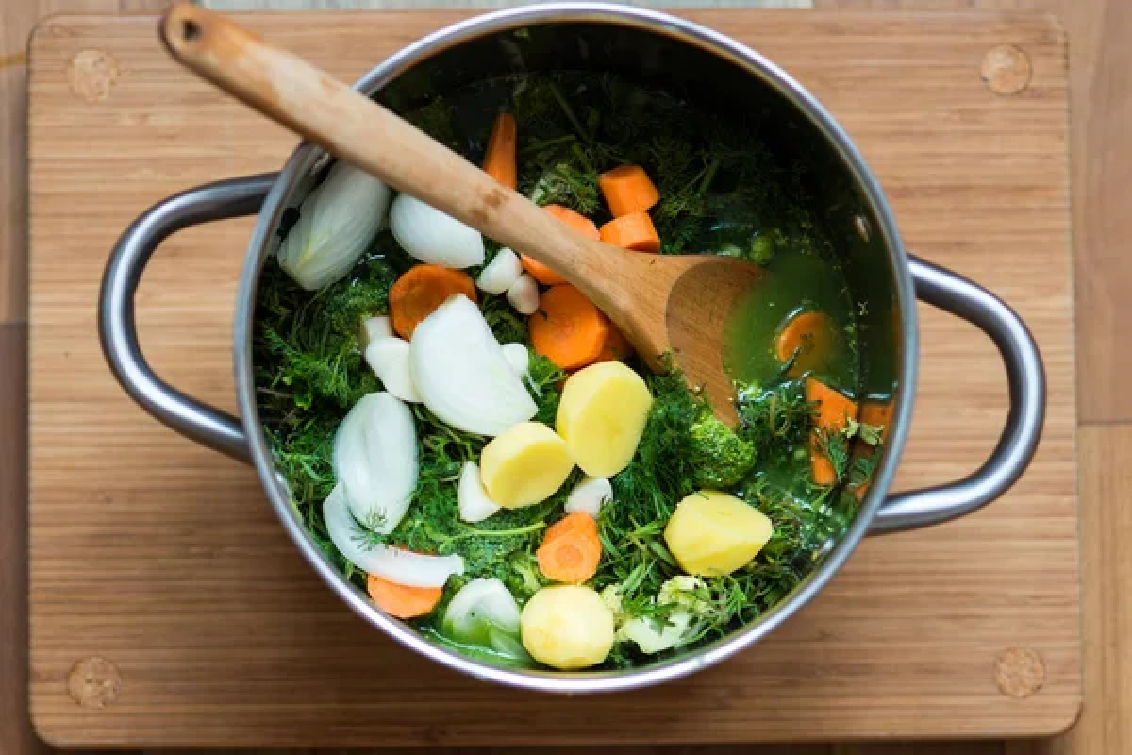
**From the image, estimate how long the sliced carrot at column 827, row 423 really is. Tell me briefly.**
Maybe 0.036 m.

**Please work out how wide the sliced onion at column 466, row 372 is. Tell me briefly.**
Roughly 0.034 m.

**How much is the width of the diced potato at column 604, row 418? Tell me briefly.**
Around 0.031 m, I'd say.

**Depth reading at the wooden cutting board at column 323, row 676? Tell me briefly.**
About 0.764 m from the camera.

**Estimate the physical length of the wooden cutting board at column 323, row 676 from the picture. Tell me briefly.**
About 0.396 m, I think.

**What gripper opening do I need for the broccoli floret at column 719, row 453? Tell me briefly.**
Around 0.027 m across.

